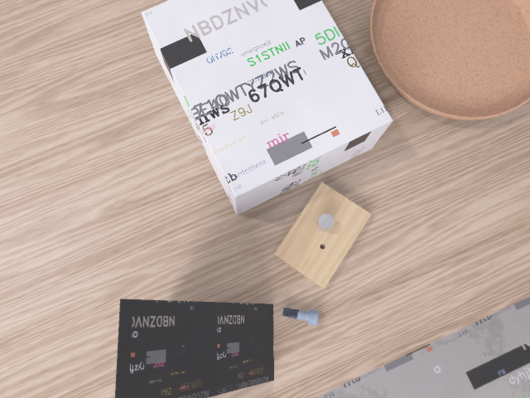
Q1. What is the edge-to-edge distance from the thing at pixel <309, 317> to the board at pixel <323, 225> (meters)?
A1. 0.018

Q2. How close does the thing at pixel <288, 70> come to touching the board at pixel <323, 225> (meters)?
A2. 0.008

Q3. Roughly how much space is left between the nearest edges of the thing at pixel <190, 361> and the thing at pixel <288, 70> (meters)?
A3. 0.073

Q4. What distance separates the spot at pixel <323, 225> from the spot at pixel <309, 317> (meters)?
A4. 0.073

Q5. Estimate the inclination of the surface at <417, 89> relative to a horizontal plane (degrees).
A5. 1

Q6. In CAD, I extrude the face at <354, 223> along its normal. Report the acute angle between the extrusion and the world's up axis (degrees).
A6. 0

